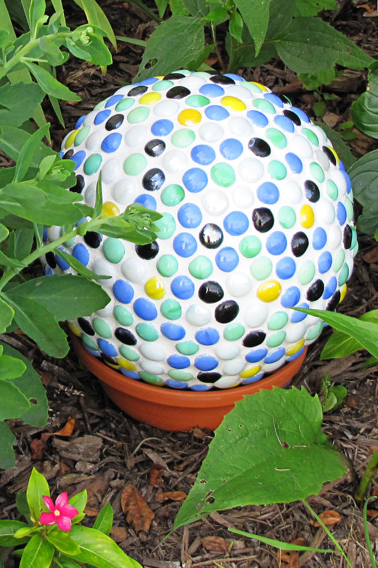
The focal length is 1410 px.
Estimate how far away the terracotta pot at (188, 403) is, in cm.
109.3
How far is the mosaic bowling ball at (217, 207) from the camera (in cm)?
101.5
